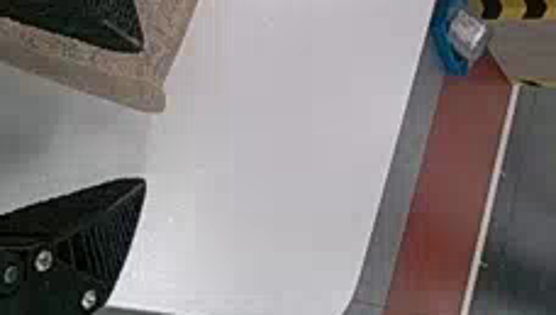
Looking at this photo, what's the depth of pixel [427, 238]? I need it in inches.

Approximately 91.5 in.

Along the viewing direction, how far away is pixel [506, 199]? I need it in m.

Approximately 3.048 m.

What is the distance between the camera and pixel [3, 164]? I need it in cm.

Approximately 19.8 cm.

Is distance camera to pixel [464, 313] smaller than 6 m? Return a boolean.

True

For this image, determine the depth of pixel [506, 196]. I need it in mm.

Approximately 3044 mm.

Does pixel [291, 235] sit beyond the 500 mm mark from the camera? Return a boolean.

False

